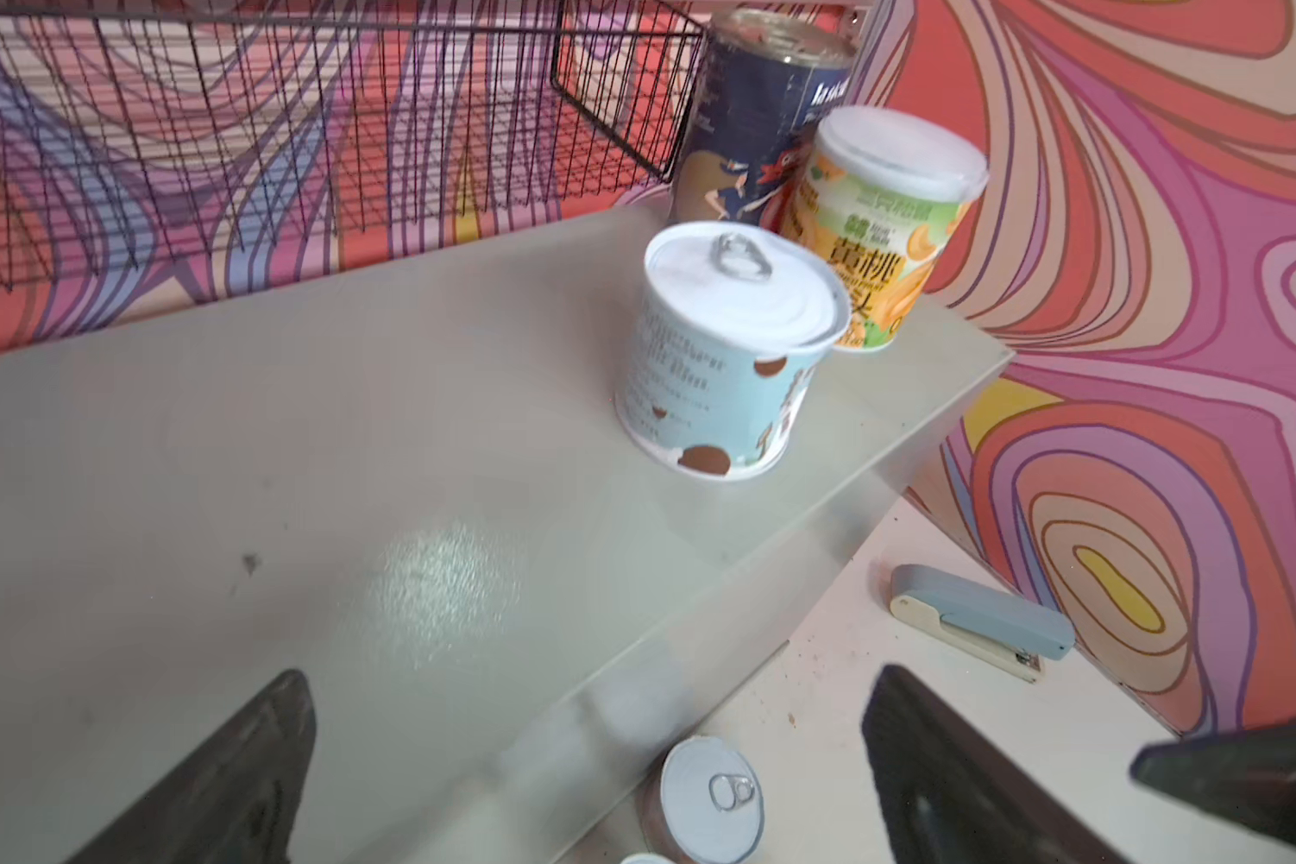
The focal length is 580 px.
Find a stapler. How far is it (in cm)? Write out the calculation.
Pixel: (984, 625)
Opposite edges: (964, 652), (992, 588)
Apparent size = √((992 - 964)² + (652 - 588)²) = 70 px
Physical size ≈ 6.7 cm
Distance from the camera = focal length · physical size / apparent size = 580 · 6.7 / 70 = 55.5 cm
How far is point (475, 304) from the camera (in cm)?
27.8
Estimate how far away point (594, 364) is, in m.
0.259
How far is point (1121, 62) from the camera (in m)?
0.496
